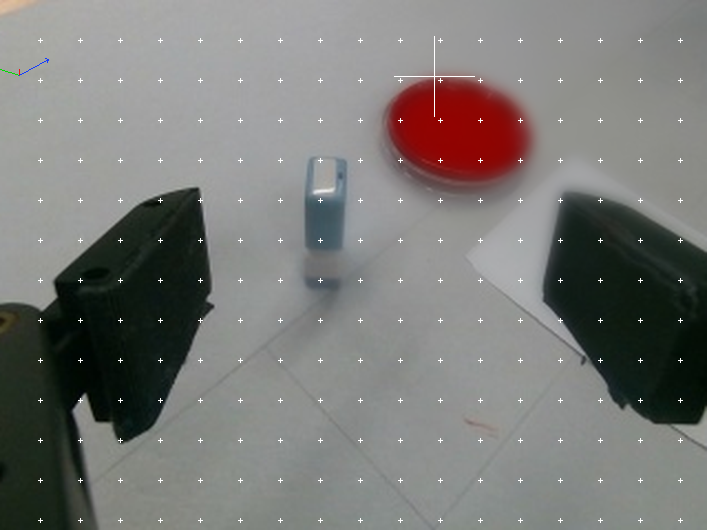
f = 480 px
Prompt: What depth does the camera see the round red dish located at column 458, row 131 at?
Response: 25.5 cm.

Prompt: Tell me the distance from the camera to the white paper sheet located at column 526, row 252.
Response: 23.0 cm.

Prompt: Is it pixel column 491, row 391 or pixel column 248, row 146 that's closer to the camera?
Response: Pixel column 491, row 391.

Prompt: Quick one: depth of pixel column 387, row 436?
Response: 18.1 cm.

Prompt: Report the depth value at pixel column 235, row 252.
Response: 22.0 cm.

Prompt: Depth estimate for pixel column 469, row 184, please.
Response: 23.7 cm.

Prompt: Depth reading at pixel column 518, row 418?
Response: 18.8 cm.

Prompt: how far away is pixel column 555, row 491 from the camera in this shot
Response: 17.5 cm.

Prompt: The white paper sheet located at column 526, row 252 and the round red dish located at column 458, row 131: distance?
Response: 7.5 cm.

